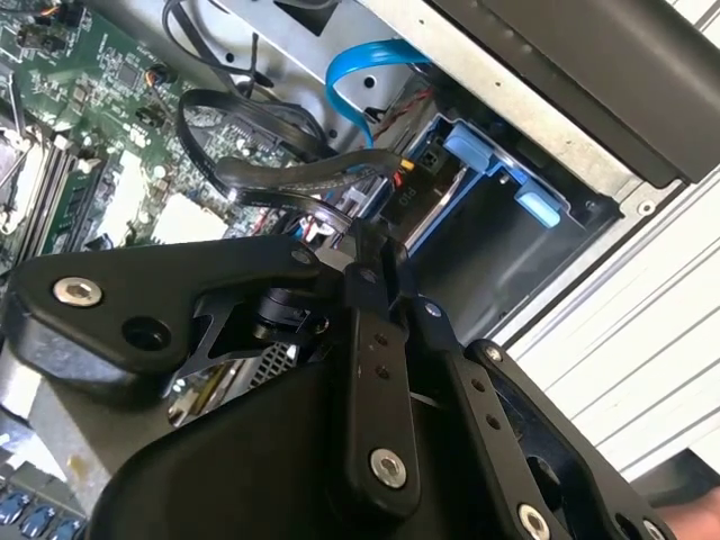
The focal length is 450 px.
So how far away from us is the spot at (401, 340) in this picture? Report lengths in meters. Depth: 0.097 m.
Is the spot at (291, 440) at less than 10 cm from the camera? yep
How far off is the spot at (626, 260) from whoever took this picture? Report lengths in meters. It's about 0.318 m away.
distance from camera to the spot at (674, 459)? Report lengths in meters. Maybe 0.590 m.
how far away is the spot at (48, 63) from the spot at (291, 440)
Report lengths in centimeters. Roughly 34.2 cm.
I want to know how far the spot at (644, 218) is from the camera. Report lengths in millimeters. I'd estimate 141 mm.
